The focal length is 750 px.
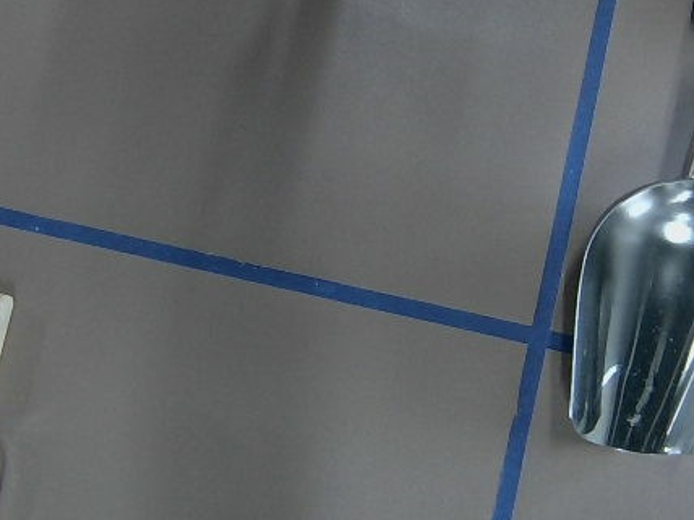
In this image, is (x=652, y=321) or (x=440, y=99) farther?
(x=440, y=99)

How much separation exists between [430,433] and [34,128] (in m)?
0.282

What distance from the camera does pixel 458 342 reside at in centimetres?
41.7

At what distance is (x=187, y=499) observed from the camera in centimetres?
41.4

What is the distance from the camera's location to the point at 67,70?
0.425m

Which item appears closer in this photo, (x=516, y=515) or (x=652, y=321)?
(x=652, y=321)

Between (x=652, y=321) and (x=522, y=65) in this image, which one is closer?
(x=652, y=321)

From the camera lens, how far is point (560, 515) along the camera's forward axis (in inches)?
16.25

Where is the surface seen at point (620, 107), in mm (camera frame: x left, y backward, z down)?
(-154, -423, -86)

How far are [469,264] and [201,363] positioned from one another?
158 mm

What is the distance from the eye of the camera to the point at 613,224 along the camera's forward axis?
382 mm

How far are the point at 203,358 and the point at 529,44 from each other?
0.256 meters

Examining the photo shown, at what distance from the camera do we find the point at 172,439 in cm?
41.5

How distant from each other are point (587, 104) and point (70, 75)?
0.972 feet

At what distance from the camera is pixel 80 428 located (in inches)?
16.35

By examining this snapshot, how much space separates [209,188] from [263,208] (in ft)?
0.107

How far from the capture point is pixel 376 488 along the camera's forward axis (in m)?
0.414

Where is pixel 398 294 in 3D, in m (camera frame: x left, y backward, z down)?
(-0.028, -0.418, 0.019)

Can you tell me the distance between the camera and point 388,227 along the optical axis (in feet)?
1.378

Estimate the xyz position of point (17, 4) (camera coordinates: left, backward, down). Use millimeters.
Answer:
(193, -427, -150)

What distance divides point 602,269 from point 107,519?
11.64 inches
